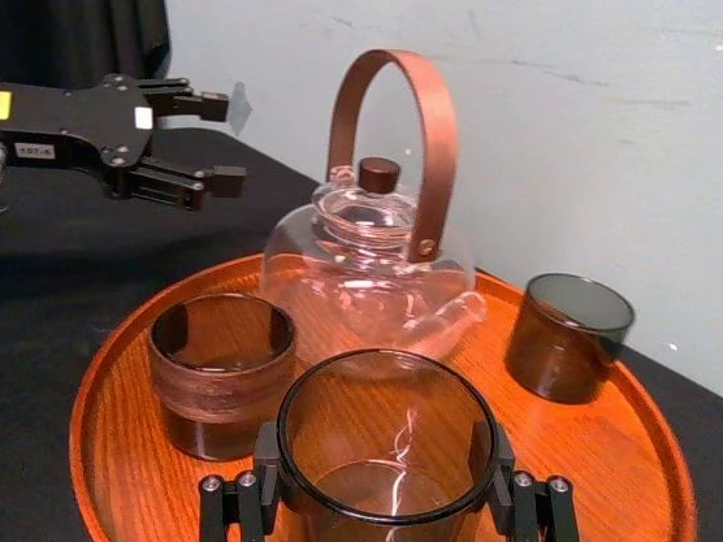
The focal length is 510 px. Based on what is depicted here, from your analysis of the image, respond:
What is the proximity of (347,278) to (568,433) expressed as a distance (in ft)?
0.522

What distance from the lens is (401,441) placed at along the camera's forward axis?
0.199 meters

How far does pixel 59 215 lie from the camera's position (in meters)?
0.493

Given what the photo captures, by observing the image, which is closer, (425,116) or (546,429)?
(425,116)

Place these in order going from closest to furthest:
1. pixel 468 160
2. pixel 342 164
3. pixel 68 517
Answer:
pixel 68 517, pixel 342 164, pixel 468 160

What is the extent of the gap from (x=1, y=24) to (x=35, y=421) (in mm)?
787

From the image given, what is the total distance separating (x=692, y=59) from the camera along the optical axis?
333 mm

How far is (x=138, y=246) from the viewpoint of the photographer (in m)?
0.452

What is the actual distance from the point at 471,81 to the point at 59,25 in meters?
0.724

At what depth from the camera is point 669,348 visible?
0.382 meters

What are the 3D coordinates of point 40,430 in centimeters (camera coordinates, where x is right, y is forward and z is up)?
(-16.7, 26.3, -8.4)

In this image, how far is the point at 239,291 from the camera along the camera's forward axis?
15.64 inches

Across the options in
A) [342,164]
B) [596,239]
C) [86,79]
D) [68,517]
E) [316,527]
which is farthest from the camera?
[86,79]

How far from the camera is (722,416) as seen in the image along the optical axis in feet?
1.084

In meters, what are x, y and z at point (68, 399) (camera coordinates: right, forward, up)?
(-0.165, 0.284, -0.072)

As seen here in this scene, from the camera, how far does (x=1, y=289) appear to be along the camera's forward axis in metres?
0.373

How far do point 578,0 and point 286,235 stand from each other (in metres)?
0.277

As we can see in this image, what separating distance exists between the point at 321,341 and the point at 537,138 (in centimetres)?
25.9

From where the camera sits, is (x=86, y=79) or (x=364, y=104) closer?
(x=364, y=104)

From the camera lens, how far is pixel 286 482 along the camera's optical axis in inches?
6.14

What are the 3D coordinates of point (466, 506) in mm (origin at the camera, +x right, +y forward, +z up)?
(31, 150, -70)

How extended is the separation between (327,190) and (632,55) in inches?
9.26
